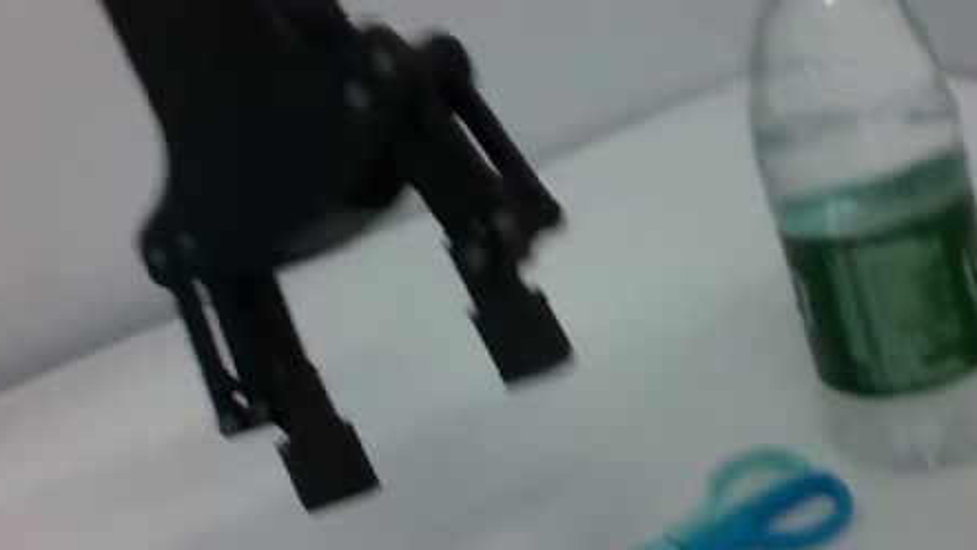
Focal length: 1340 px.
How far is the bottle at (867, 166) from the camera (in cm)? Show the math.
Real span ≈ 5.7 cm
Endpoints: (768, 194), (963, 141)
Span in the image = √((963 − 768)² + (194 − 141)²) = 202 px
Distance = focal length × real span ÷ span in the image = 1340 × 5.7 ÷ 202 = 37.8 cm
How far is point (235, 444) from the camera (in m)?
0.592
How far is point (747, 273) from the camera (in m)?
0.594
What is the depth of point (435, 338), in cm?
63.8
